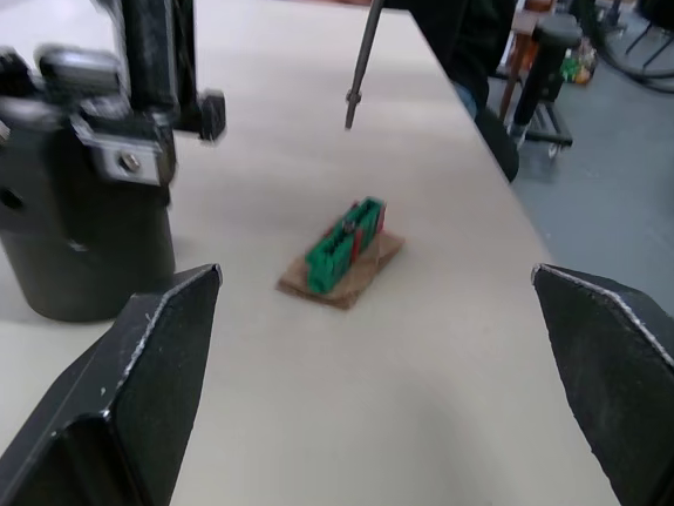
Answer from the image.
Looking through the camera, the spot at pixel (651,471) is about 0.065 metres away.
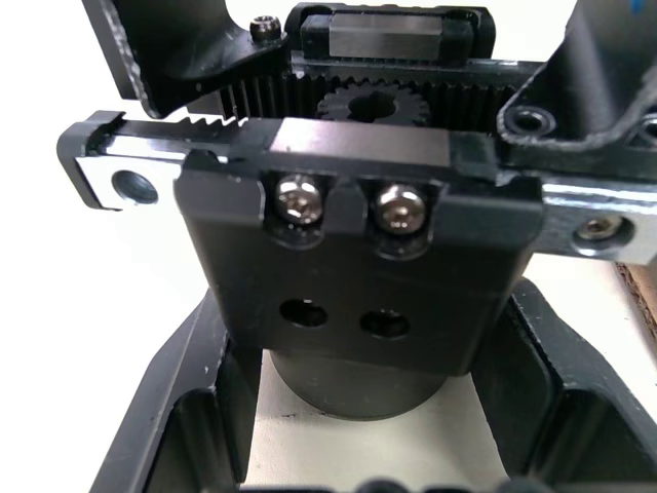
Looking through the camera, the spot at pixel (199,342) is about 0.065 metres away.
